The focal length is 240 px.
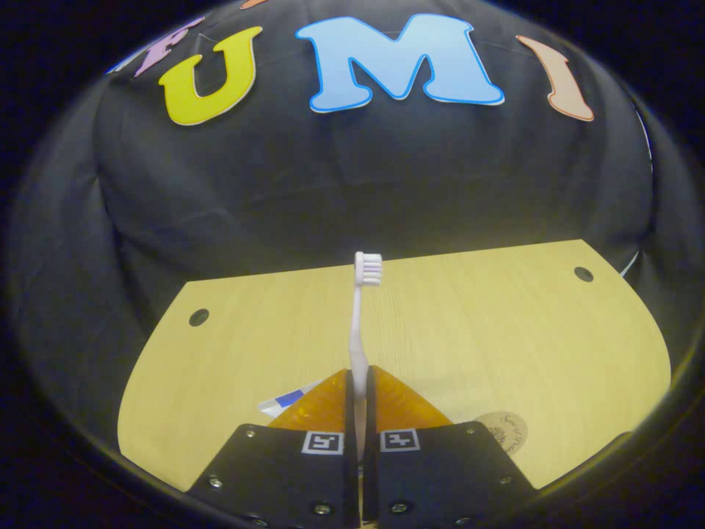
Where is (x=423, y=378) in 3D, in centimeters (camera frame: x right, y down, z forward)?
(9.7, 17.2, 28.3)

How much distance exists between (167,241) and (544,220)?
1036mm

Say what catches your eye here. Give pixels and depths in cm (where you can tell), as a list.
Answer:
- toothbrush (355, 330)
- toothpaste (289, 401)
- coaster (504, 430): 17.8 cm

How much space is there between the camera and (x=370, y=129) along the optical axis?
0.37 m

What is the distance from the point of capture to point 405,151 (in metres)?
0.39

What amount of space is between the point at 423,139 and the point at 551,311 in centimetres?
41.2

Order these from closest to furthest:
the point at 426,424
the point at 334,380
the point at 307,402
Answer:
the point at 426,424 → the point at 307,402 → the point at 334,380

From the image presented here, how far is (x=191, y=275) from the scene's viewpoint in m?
0.65

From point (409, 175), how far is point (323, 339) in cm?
36.6

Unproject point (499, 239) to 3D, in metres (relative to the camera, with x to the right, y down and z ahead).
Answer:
(0.354, -0.079, 0.510)

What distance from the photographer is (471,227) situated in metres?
0.49

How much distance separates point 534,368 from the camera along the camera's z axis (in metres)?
0.24

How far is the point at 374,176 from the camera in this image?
431 mm

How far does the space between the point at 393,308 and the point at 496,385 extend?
0.764ft

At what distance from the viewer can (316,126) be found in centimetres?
36.6

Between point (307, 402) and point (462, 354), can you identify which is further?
point (462, 354)

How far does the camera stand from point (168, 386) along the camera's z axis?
30.3 centimetres

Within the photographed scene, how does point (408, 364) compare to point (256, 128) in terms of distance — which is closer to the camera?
point (408, 364)
